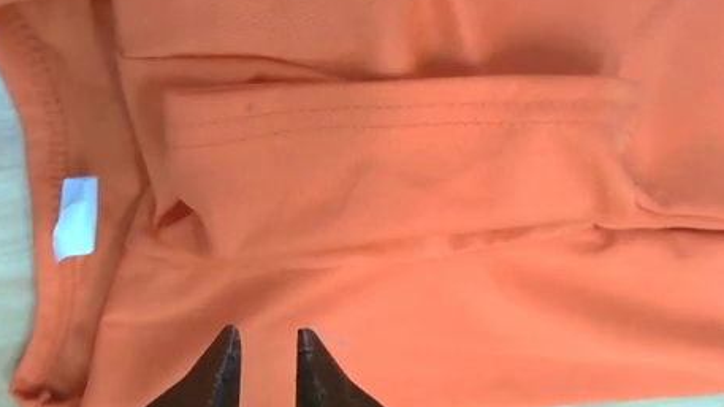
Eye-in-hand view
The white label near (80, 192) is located 82mm from the end effector's fingertips.
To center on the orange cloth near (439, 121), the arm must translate right.
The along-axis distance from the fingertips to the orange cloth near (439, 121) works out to 69mm.
